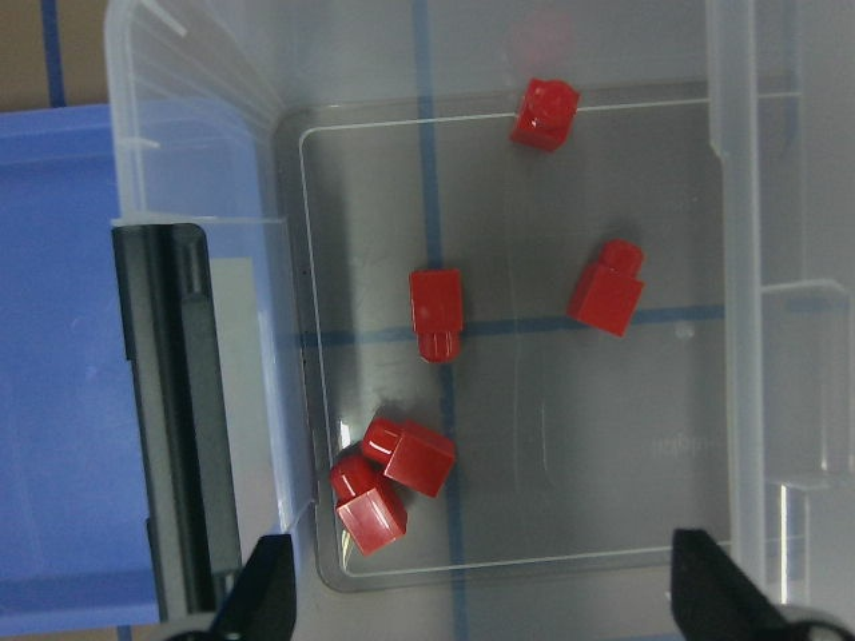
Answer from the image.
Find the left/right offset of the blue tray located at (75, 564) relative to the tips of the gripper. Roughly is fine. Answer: That's 26 centimeters to the left.
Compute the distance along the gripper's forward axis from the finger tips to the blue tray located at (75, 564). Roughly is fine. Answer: I'd say 26 centimeters.
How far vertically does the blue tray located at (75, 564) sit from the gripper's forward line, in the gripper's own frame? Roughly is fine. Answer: Approximately 14 centimeters down.
